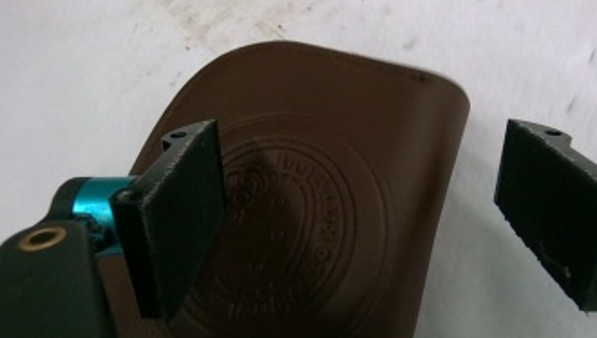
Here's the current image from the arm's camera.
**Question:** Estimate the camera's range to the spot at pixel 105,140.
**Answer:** I'd estimate 16.1 centimeters.

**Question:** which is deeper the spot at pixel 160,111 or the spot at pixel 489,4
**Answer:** The spot at pixel 160,111 is further.

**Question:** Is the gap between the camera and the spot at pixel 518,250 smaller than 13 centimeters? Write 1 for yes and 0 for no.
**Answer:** 1

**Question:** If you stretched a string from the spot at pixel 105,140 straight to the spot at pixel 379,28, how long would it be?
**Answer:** They're about 11.4 centimeters apart.

